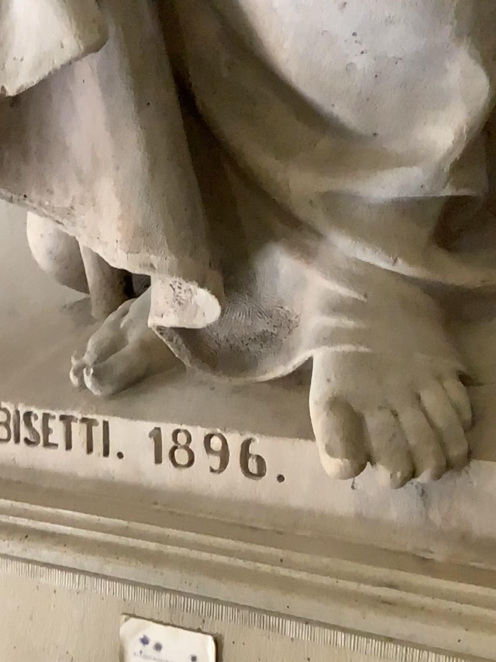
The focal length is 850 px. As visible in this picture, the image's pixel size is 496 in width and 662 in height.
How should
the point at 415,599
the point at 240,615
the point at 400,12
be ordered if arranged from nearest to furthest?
the point at 400,12
the point at 415,599
the point at 240,615

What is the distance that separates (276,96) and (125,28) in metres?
0.23

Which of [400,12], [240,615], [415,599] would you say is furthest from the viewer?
[240,615]

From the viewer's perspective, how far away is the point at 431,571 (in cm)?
102

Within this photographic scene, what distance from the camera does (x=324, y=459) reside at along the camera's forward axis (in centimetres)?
102

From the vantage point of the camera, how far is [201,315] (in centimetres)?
112

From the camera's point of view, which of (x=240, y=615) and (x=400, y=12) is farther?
(x=240, y=615)

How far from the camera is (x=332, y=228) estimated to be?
1.11m

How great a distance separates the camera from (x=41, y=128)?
1.11m

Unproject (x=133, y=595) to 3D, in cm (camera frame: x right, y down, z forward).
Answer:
(-15, 36, 114)

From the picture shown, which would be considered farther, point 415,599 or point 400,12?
point 415,599

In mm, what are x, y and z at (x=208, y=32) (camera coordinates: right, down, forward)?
(-51, -386, 1113)

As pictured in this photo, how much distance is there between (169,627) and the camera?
1.12m

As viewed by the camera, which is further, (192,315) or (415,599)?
(192,315)

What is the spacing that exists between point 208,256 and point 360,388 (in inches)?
9.9

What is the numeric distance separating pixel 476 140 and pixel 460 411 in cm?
34

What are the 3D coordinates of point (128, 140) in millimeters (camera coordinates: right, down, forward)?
(-140, -224, 1003)

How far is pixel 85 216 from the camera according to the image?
110 centimetres

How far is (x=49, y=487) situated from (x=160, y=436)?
8.4 inches

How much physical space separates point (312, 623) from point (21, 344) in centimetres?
71

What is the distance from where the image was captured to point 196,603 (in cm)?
110

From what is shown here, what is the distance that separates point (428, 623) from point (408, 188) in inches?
20.3

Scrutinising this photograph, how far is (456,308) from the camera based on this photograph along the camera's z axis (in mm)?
1208
